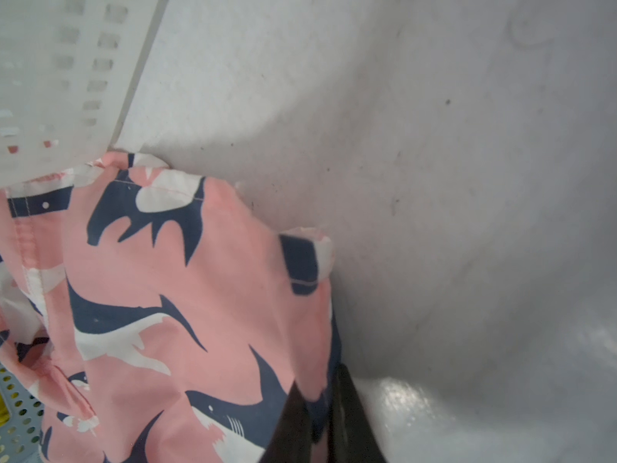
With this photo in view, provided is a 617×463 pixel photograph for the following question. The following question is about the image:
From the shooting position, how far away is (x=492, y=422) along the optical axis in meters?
0.07

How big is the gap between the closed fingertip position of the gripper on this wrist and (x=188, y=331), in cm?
6.9

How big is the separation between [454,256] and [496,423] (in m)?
0.05

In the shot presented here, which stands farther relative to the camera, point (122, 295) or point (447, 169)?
point (122, 295)

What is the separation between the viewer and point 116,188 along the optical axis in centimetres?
13.5

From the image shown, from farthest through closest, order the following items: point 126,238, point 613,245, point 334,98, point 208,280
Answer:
point 126,238 → point 208,280 → point 334,98 → point 613,245

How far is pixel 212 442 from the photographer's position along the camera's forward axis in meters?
0.14

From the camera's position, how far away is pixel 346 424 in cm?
6.6

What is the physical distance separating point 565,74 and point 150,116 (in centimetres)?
15.0

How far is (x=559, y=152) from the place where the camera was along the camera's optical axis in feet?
0.17

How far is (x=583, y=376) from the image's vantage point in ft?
0.19

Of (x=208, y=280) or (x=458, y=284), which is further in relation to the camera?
(x=208, y=280)

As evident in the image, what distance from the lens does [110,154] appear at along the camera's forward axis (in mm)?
147

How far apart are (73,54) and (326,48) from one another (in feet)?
0.34

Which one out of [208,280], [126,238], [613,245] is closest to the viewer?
[613,245]

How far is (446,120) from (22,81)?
0.498 ft

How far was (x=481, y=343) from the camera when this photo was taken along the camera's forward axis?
68 millimetres

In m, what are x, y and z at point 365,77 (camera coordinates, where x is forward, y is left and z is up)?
(0.071, -0.016, 0.040)

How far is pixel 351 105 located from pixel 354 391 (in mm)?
78

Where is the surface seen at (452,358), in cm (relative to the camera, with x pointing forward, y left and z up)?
(7.4, -4.2, -3.5)

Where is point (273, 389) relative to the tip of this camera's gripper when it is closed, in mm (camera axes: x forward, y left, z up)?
(9, 21, -8)

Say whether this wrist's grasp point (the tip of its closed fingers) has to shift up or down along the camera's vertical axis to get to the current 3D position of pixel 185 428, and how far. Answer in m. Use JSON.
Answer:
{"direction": "down", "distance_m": 0.054}

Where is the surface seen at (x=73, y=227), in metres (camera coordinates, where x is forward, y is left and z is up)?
(0.155, 0.131, 0.002)

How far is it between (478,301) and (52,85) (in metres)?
0.17

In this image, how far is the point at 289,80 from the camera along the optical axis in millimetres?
84

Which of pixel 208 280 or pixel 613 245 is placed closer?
pixel 613 245

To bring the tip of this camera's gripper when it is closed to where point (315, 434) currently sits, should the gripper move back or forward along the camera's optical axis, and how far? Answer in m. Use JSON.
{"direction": "back", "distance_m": 0.026}
